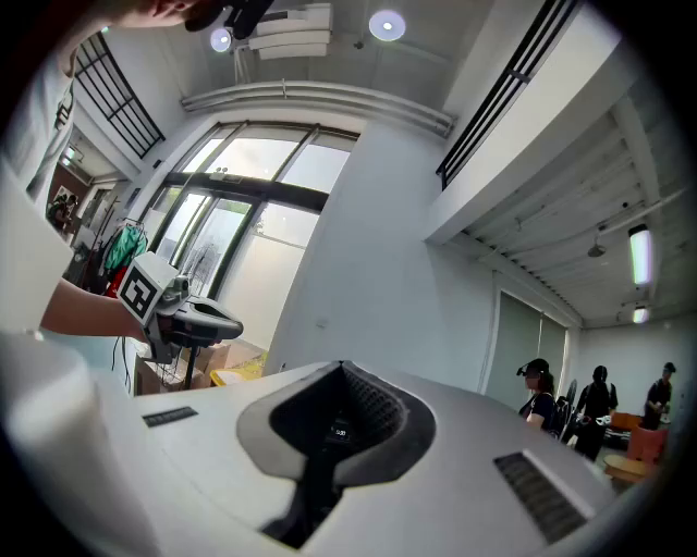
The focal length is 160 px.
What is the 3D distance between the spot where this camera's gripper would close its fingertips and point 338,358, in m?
1.370

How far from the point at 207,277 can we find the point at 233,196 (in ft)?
3.829

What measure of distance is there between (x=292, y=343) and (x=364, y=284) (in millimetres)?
818

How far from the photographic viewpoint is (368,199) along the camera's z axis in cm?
170.1

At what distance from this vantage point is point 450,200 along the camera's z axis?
126.8 centimetres

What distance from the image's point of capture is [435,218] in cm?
152.3

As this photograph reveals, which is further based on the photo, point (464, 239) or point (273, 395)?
point (464, 239)

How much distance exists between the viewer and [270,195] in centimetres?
189.3

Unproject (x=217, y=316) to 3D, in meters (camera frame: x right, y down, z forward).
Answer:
(-0.221, 0.062, 0.236)

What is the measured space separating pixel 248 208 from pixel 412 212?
6.708ft

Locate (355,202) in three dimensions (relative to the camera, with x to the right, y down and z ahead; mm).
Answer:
(98, -833, 1674)

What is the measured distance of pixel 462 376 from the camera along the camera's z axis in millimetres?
1386

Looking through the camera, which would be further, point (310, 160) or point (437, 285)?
point (310, 160)

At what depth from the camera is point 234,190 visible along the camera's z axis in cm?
185.1

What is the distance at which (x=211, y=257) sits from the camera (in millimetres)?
1683

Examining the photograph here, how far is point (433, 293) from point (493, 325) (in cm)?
96.0

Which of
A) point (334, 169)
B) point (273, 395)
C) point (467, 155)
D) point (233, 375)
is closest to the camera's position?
point (273, 395)

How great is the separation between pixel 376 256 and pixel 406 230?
486 mm

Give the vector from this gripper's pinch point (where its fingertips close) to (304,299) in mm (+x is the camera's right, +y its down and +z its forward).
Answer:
(-362, 120, 1304)

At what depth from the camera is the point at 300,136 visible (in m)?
2.210

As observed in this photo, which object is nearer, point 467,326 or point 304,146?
point 467,326

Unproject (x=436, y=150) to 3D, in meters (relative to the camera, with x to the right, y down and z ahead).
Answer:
(1.492, -2.158, 2.118)

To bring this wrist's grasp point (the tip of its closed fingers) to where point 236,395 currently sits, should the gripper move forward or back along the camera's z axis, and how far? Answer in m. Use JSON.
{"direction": "back", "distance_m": 0.047}

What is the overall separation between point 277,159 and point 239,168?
60.5 cm

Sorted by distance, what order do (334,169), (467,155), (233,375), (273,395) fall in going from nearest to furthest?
(273,395)
(233,375)
(467,155)
(334,169)

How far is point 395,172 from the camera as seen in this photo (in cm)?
184.8

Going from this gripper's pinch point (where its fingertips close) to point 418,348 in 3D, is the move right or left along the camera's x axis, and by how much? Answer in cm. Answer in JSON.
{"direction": "right", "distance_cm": 68.7}
